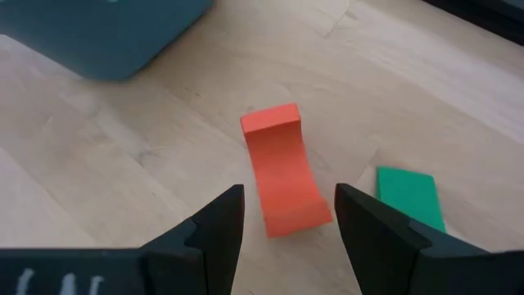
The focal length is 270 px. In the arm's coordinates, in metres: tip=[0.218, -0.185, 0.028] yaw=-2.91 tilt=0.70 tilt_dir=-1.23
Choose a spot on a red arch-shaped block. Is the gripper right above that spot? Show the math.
Red arch-shaped block: at (282, 167)
Going straight down, the gripper lands at: (288, 201)
Offset right in the picture ~ -0.003 m
Offset up in the picture ~ 0.018 m
Picture right, in the arm's axes = (cos(yaw), sin(yaw)) = (cos(-2.91), sin(-2.91)) = (-0.973, -0.230)
Picture up, in the arm's axes = (-sin(yaw), cos(yaw)) = (0.230, -0.973)
Move = offset right * picture right + offset up * picture up = -0.003 * (-0.973, -0.230) + 0.018 * (0.230, -0.973) = (0.007, -0.017) m
Goal = tip + move = (0.218, -0.185) + (0.007, -0.017) = (0.225, -0.202) m
Length of the move = sqrt(0.007**2 + (-0.017)**2) = 0.018 m
Lined up (within 0.02 m)? 0.018 < 0.02, so yes
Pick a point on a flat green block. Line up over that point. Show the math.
Flat green block: at (410, 197)
Going straight down, the gripper lands at: (288, 201)
Offset right in the picture ~ 0.061 m
Offset up in the picture ~ 0.003 m
Picture right, in the arm's axes = (cos(yaw), sin(yaw)) = (cos(-2.91), sin(-2.91)) = (-0.973, -0.230)
Picture up, in the arm's axes = (-sin(yaw), cos(yaw)) = (0.230, -0.973)
Move = offset right * picture right + offset up * picture up = 0.061 * (-0.973, -0.230) + 0.003 * (0.230, -0.973) = (-0.059, -0.017) m
Goal = tip + move = (0.218, -0.185) + (-0.059, -0.017) = (0.159, -0.202) m
Length of the move = sqrt((-0.059)**2 + (-0.017)**2) = 0.061 m
Lined up before moving (within 0.02 m)? 0.061 >= 0.02, so no
